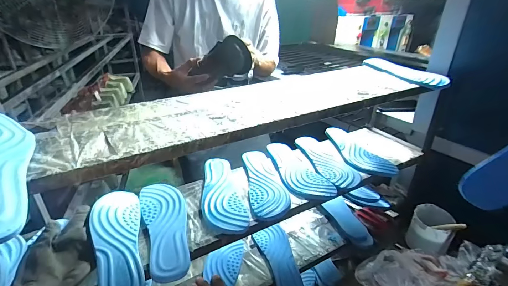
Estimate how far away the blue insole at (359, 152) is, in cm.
77.4
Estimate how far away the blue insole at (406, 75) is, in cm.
70.7
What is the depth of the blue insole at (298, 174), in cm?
69.8
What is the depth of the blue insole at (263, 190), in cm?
64.5
